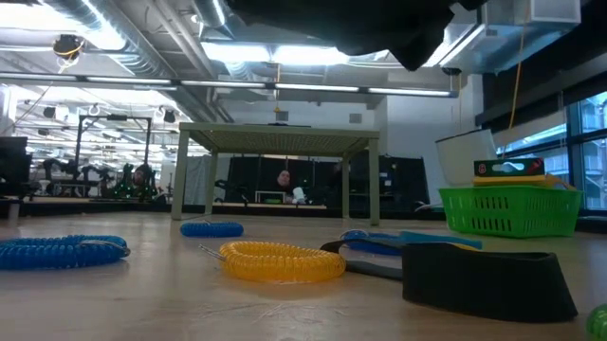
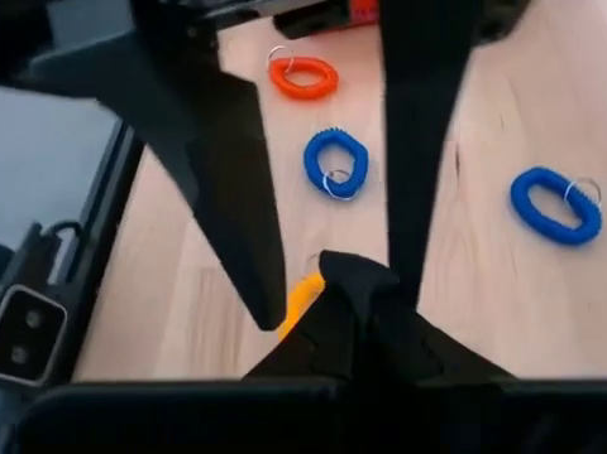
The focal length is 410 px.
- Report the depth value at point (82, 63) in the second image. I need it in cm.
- Approx. 8.3 centimeters
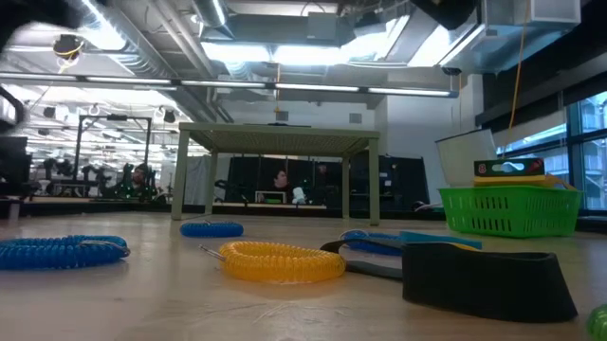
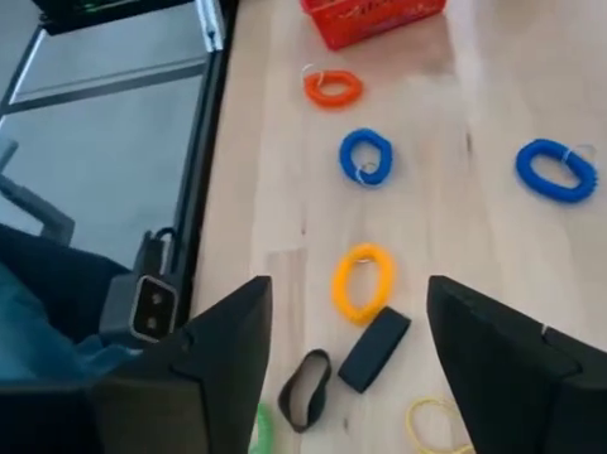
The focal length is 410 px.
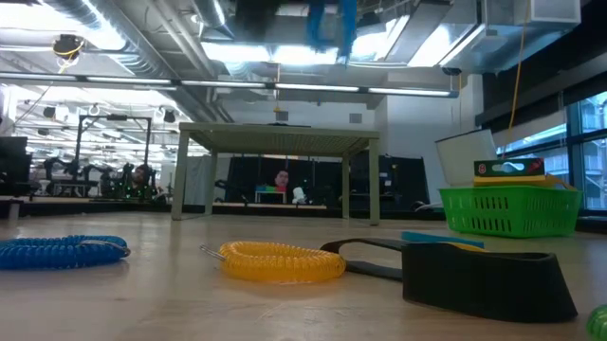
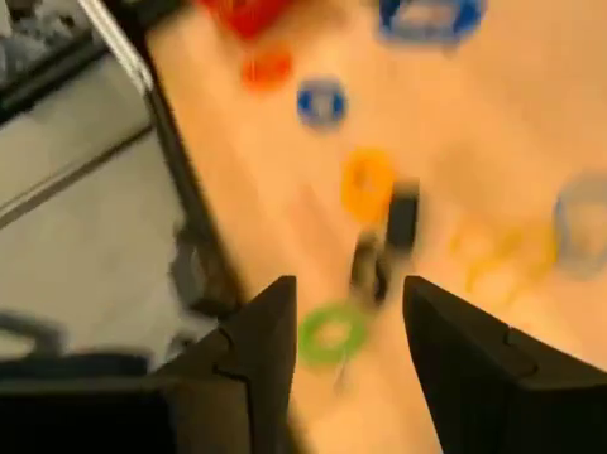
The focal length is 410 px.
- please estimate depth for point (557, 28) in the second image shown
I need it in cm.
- Approx. 34.2 centimeters
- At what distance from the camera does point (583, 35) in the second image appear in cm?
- Approx. 33.6 centimeters
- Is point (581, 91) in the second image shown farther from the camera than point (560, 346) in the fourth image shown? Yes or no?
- Yes
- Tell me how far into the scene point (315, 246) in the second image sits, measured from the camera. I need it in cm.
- Approx. 26.2 centimeters
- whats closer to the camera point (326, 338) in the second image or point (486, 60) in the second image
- Point (326, 338) in the second image
